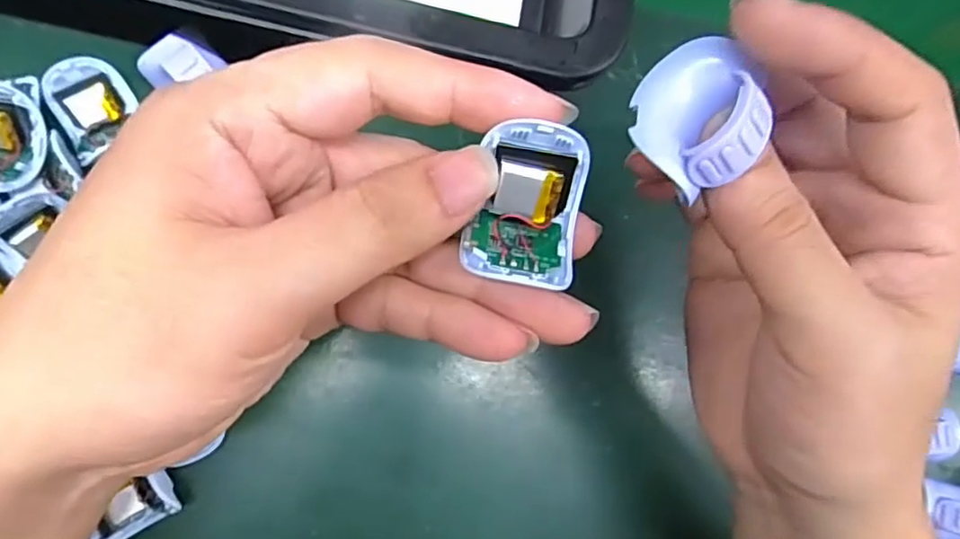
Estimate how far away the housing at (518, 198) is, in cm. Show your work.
Edges: (540, 119), (512, 283)
Real span ≈ 4.3 cm
Span in the image = √((540 − 512)² + (283 − 119)²) = 166 px
Focal length ≈ 640 px
Distance from the camera = focal length × real span ÷ span in the image = 640 × 4.3 ÷ 166 = 16.6 cm
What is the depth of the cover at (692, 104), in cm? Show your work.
Edges: (644, 157), (757, 71)
Real span ≈ 3.6 cm
Span in the image = √((757 − 644)² + (157 − 71)²) = 142 px
Distance from the camera = focal length × real span ÷ span in the image = 640 × 3.6 ÷ 142 = 16.2 cm
